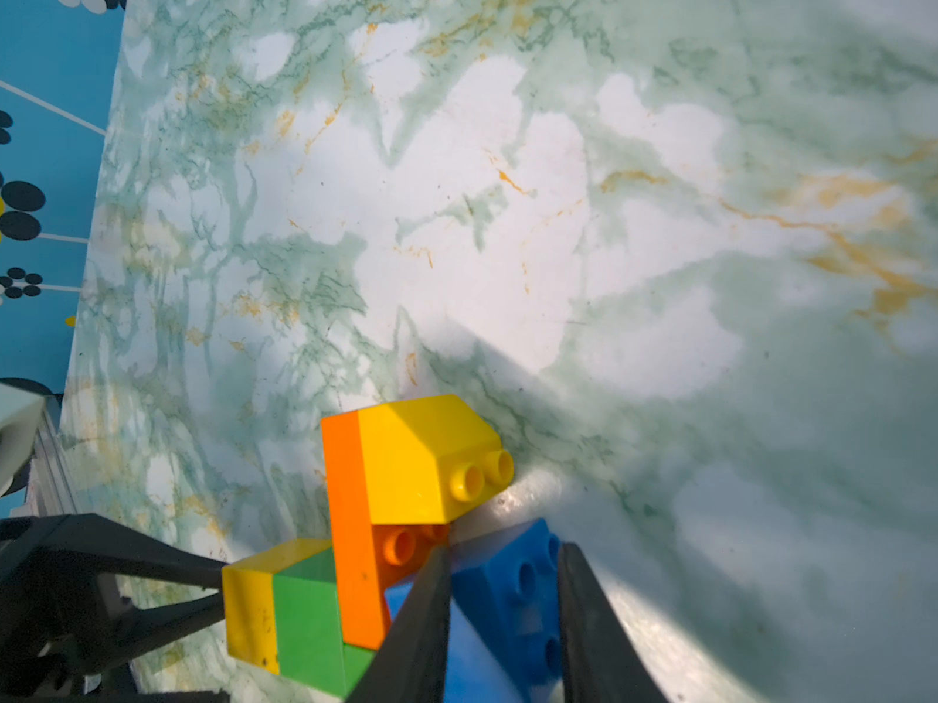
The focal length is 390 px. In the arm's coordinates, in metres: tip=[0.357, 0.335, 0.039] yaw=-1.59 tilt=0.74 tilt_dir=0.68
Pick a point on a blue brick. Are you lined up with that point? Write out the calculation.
Blue brick: pixel (510, 584)
Going straight down, the gripper lands at: (495, 568)
Error right in the image ≈ 0.006 m
Error up in the image ≈ -0.002 m
Image right, in the arm's axes = (cos(yaw), sin(yaw)) = (cos(-1.59), sin(-1.59)) = (-0.019, -1.000)
Image up, in the arm's axes = (-sin(yaw), cos(yaw)) = (1.000, -0.019)
Move = error right × image right + error up × image up = 0.006 × (-0.019, -1.000) + (-0.002) × (1.000, -0.019) = (-0.002, -0.006) m
New position = tip + move = (0.357, 0.335) + (-0.002, -0.006) = (0.355, 0.329) m
Distance to move = √((-0.002)² + (-0.006)²) = 0.006 m
Lined up (within 0.02 m)? 0.006 < 0.02, so yes
